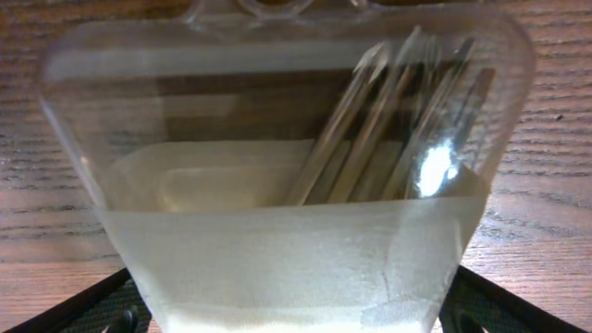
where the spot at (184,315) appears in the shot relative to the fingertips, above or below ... below
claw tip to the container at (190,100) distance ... 6.1 cm
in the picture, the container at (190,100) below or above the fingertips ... above
